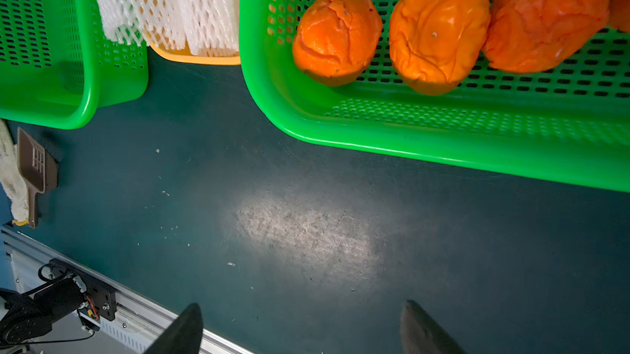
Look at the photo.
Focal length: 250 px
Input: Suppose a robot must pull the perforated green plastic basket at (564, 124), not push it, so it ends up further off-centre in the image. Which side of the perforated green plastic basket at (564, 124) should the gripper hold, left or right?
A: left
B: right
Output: B
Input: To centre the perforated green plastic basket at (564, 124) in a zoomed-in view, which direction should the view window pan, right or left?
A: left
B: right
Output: B
